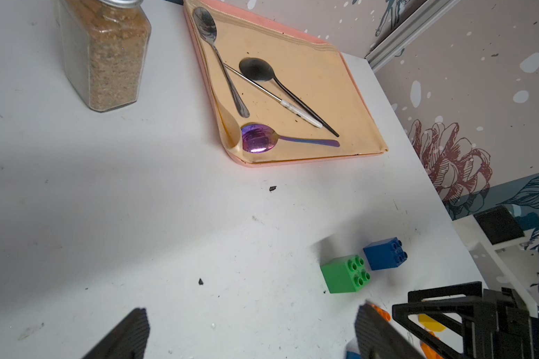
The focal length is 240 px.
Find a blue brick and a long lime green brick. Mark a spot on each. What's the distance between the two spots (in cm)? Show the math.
Blue brick: pixel (384, 253), depth ~ 32.5 cm
Long lime green brick: pixel (347, 276), depth ~ 26.7 cm
Offset in the image plane ~ 7.6 cm
Depth offset = 32.5 - 26.7 = 5.8 cm
Straight-line distance = sqrt(offset in the image plane**2 + depth offset**2) = sqrt(7.6**2 + 5.8**2) = 9.6 cm
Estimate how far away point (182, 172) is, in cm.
24.7
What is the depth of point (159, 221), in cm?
21.7
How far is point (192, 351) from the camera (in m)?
0.193
